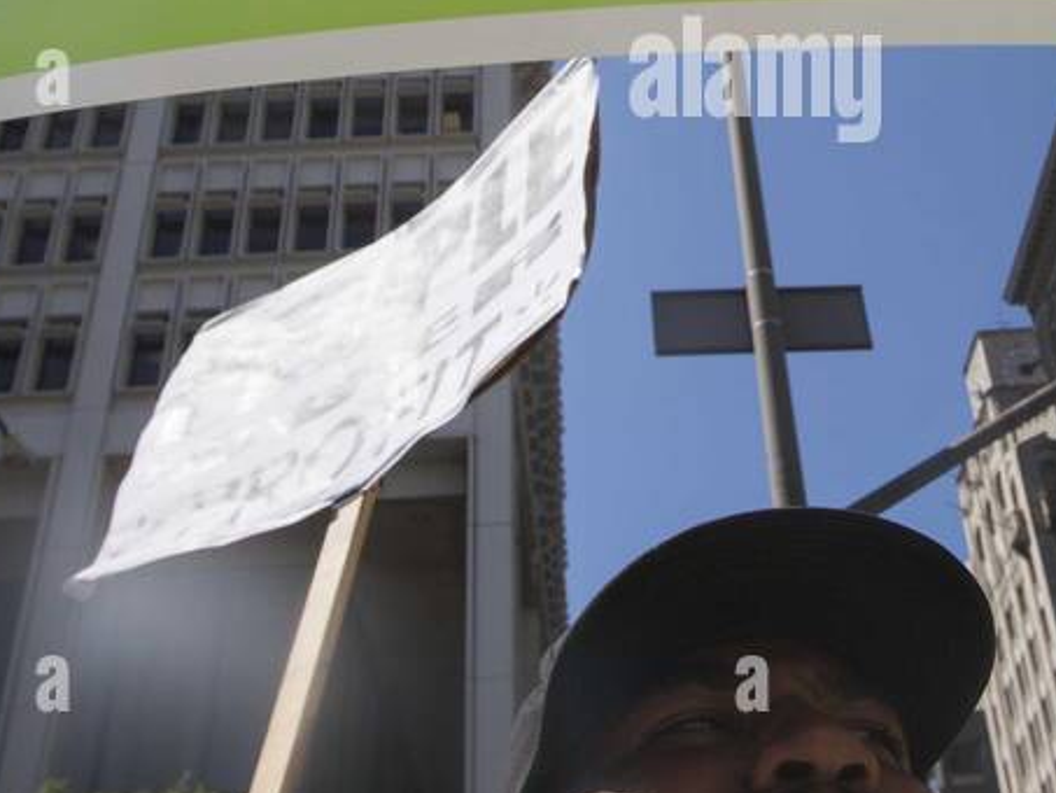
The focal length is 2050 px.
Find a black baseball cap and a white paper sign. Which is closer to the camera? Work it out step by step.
Black baseball cap: pixel (758, 609), depth ≈ 85.5 cm
White paper sign: pixel (367, 348), depth ≈ 144.6 cm
Compare the depths: 85.5 < 144.6
Closer to the camera: black baseball cap
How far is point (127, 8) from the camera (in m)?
0.576
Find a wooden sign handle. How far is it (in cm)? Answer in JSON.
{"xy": [285, 754], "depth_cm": 120.4}
